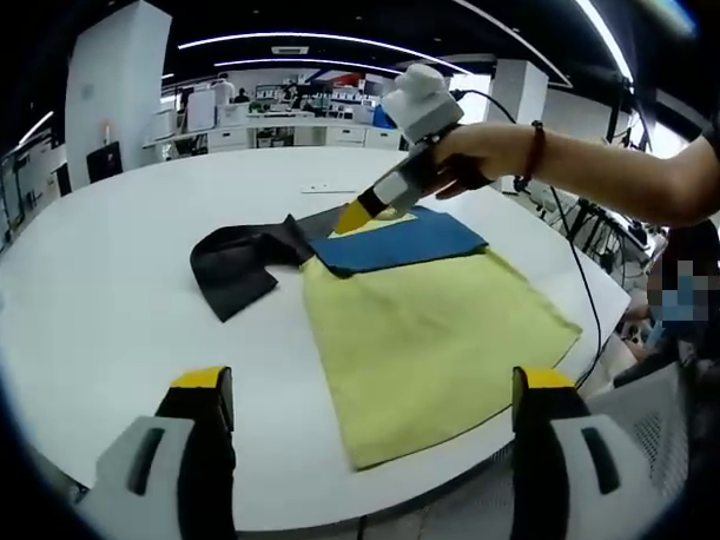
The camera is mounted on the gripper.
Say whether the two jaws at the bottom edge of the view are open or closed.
wide open

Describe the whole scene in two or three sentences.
Several pieces of cloth lie on a big pale table in an office or lab, and a person's arm reaches in from the right holding a gripper tool with a yellow tip over them. Two more yellow-tipped gripper jaws show at the bottom of the view. Desks, cabinets and long strip lights are visible in the background.

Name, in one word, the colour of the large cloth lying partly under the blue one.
yellow

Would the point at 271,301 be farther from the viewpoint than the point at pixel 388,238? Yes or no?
no

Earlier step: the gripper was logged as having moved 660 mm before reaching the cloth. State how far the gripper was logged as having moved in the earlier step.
660 mm

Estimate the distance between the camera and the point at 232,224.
41.3cm

